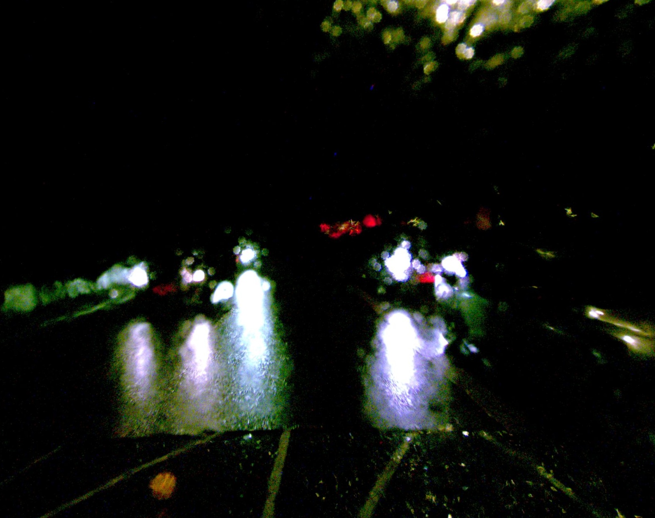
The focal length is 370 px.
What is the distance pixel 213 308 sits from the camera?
8.95 metres

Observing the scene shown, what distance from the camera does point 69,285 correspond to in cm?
912

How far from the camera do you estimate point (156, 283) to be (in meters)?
7.92

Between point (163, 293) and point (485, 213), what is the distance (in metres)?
29.0

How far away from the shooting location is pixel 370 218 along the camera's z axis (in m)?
31.6

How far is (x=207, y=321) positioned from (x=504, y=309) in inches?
225

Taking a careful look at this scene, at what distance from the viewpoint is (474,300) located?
15.5 ft

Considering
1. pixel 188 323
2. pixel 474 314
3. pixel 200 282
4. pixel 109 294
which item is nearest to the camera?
pixel 474 314

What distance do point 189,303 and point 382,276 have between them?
4.54 metres

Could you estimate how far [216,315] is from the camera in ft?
27.3

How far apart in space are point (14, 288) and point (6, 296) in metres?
0.26

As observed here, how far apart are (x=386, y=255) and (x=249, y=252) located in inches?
437

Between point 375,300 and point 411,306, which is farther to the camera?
point 375,300

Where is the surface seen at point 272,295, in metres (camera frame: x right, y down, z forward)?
(-1.63, 1.07, 10.93)

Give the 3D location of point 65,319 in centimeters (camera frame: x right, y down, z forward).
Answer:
(-549, 129, 742)

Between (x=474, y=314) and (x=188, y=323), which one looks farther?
(x=188, y=323)

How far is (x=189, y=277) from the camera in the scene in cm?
825

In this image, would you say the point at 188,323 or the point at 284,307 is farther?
the point at 284,307

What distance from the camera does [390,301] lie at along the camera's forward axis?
951cm

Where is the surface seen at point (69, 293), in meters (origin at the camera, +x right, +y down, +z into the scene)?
(-6.59, 0.90, 9.01)

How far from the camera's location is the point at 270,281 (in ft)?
47.4

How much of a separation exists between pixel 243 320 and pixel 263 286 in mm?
5043

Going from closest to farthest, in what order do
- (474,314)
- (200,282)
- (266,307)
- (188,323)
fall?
(474,314) → (188,323) → (200,282) → (266,307)
